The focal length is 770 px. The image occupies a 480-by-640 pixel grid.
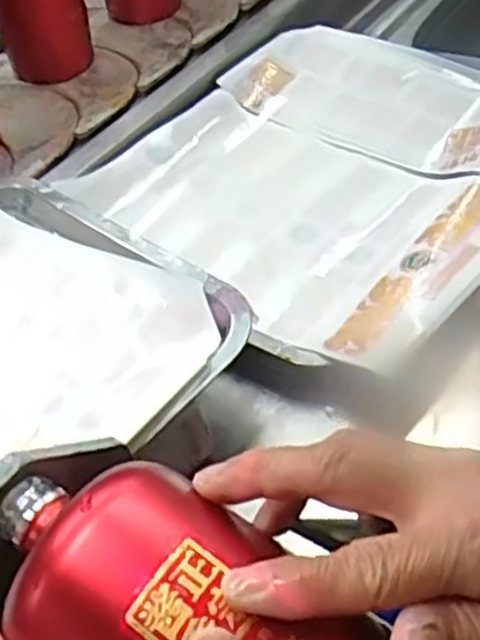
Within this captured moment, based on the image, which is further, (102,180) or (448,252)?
(102,180)

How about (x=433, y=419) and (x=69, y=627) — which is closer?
(x=69, y=627)

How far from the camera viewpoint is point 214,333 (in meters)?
0.42

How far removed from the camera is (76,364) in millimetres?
426

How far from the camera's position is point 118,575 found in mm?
255

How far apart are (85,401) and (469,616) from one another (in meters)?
0.23

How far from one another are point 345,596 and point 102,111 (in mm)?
509

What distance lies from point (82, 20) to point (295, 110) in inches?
8.49

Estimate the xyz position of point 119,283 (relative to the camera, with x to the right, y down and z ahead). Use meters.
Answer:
(-0.072, -0.022, 0.456)

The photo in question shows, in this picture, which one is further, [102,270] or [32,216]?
[32,216]

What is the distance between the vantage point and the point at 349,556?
9.25 inches

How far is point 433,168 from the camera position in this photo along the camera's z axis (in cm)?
56.3

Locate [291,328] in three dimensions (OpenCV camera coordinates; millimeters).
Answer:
(31, 5, 466)

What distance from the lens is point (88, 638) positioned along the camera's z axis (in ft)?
0.81

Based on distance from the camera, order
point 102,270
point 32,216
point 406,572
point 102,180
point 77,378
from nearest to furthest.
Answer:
point 406,572
point 77,378
point 102,270
point 32,216
point 102,180

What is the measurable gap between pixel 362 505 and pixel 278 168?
0.39 m

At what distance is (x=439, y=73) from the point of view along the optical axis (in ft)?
2.08

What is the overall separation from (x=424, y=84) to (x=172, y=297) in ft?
1.08

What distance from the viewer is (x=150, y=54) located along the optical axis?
2.326 ft

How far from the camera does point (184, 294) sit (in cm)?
43.3

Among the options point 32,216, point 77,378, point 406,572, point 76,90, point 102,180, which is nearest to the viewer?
point 406,572

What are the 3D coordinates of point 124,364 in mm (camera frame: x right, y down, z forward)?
(-63, 24, 420)

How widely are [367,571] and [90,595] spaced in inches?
3.52
